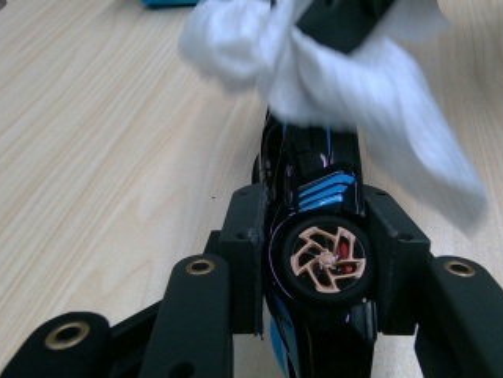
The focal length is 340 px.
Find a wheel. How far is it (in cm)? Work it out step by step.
Position in the image: (327, 266)
Endpoints: (280, 261), (373, 261)
Apparent span = 373 - 280 = 93 px
True span ~ 2.1 cm
Depth = focal length * true span / apparent span = 340 * 2.1 / 93 = 7.7 cm
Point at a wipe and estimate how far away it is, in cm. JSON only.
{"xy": [360, 90], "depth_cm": 8.7}
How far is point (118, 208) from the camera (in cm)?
17.2
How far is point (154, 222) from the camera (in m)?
0.165
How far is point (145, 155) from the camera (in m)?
0.192
